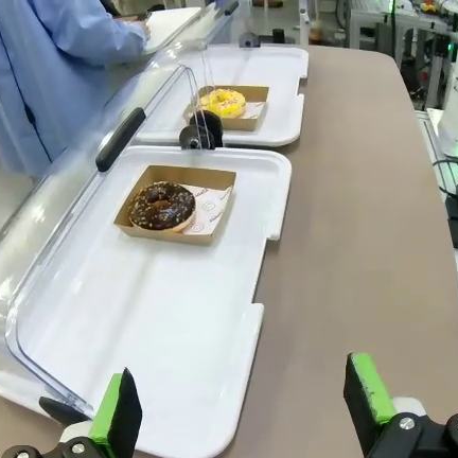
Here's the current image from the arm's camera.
(1) Which is further into the scene, the yellow donut located at (226, 103) or the chocolate donut located at (162, 206)?
Options: the yellow donut | the chocolate donut
Solution: the yellow donut
(2) Across, is the chocolate donut located at (162, 206) bigger than 5.3 cm?
Options: No | Yes
Solution: Yes
(3) How far apart, point to point, are the yellow donut located at (226, 103) and the chocolate donut located at (162, 206)?
Options: 45.1 cm | 70.8 cm | 28.7 cm
Solution: 28.7 cm
